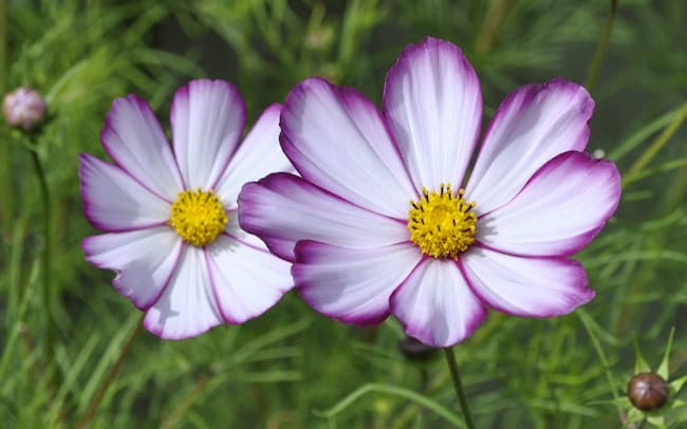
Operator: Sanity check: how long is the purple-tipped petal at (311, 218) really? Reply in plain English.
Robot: Roughly 3.2 cm.
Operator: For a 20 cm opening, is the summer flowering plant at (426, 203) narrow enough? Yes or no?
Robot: yes
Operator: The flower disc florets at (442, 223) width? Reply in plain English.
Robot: Best guess: 1.3 cm.
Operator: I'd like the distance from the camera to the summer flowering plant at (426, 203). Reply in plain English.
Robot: Roughly 29.0 cm from the viewpoint.
